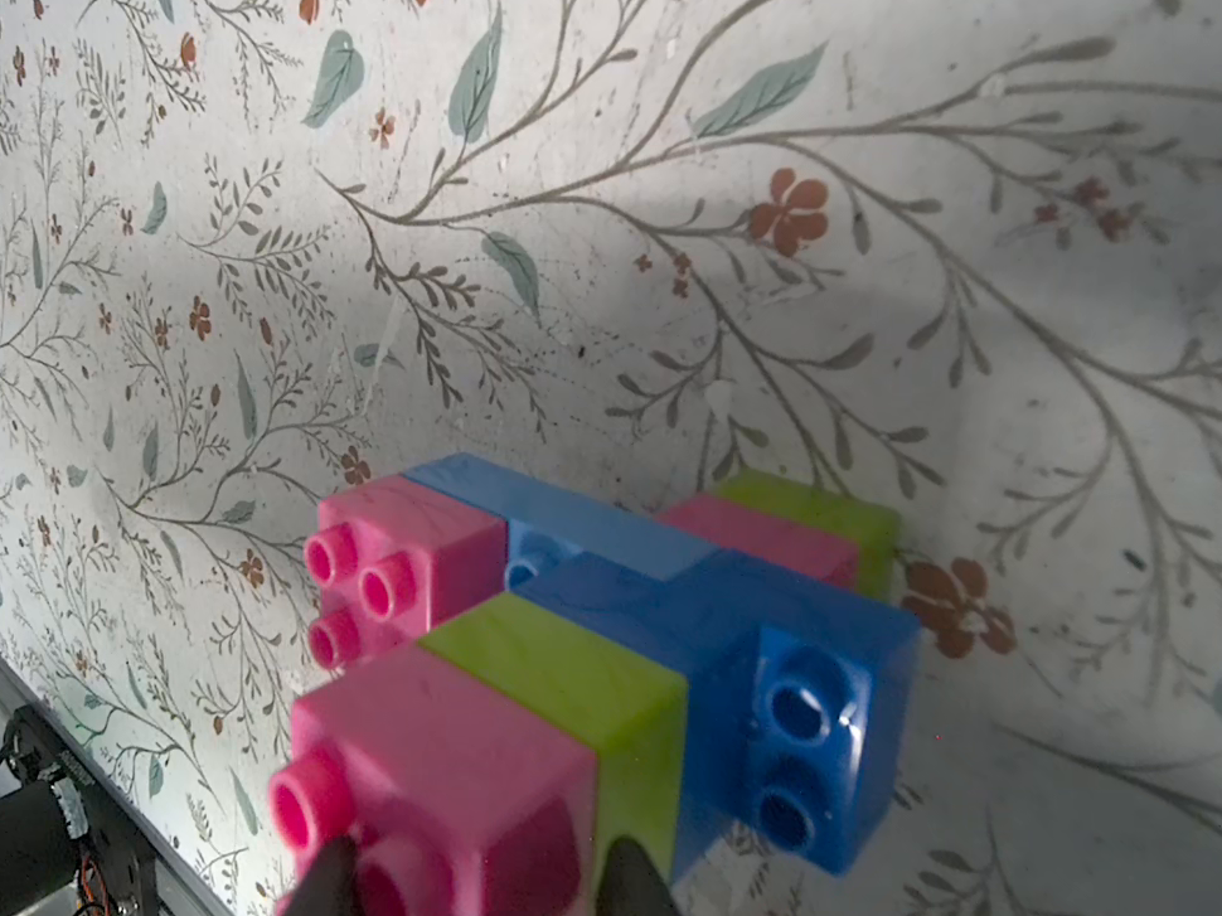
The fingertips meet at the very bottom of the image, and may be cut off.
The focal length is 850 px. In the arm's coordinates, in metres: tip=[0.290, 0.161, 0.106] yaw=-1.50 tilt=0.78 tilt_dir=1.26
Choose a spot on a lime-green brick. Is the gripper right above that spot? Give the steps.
Lime-green brick: pixel (600, 692)
Going straight down, the gripper lands at: (499, 884)
Error right in the picture ≈ 0.001 m
Error up in the picture ≈ 0.016 m
Picture right, in the arm's axes = (cos(yaw), sin(yaw)) = (cos(-1.50), sin(-1.50)) = (0.071, -0.997)
Picture up, in the arm's axes = (-sin(yaw), cos(yaw)) = (0.997, 0.071)
Move = error right × picture right + error up × picture up = 0.001 × (0.071, -0.997) + 0.016 × (0.997, 0.071) = (0.016, 0.000) m
New position = tip + move = (0.290, 0.161) + (0.016, 0.000) = (0.306, 0.161) m
Distance to move = √(0.016² + 0.000²) = 0.016 m
Lined up (within 0.02 m)? 0.016 < 0.02, so yes
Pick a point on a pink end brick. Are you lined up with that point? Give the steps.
Pink end brick: pixel (457, 786)
Going straight down, the gripper lands at: (499, 884)
Error right in the picture ≈ 0.000 m
Error up in the picture ≈ 0.014 m
Picture right, in the arm's axes = (cos(yaw), sin(yaw)) = (cos(-1.50), sin(-1.50)) = (0.071, -0.997)
Picture up, in the arm's axes = (-sin(yaw), cos(yaw)) = (0.997, 0.071)
Move = error right × picture right + error up × picture up = 0.000 × (0.071, -0.997) + 0.014 × (0.997, 0.071) = (0.014, 0.001) m
New position = tip + move = (0.290, 0.161) + (0.014, 0.001) = (0.304, 0.162) m
Distance to move = √(0.014² + 0.001²) = 0.014 m
Lined up (within 0.02 m)? 0.014 < 0.02, so yes
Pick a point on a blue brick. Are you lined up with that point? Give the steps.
Blue brick: pixel (558, 524)
Going straight down, the gripper lands at: (499, 884)
Error right in the picture ≈ -0.033 m (measured parallel to the ground, though from here the point appears right of the landing spot)
Error up in the picture ≈ 0.019 m
Picture right, in the arm's axes = (cos(yaw), sin(yaw)) = (cos(-1.50), sin(-1.50)) = (0.071, -0.997)
Picture up, in the arm's axes = (-sin(yaw), cos(yaw)) = (0.997, 0.071)
Move = error right × picture right + error up × picture up = -0.033 × (0.071, -0.997) + 0.019 × (0.997, 0.071) = (0.017, 0.034) m
New position = tip + move = (0.290, 0.161) + (0.017, 0.034) = (0.307, 0.195) m
Distance to move = √(0.017² + 0.034²) = 0.038 m
Lined up (within 0.02 m)? 0.038 ≥ 0.02, so no
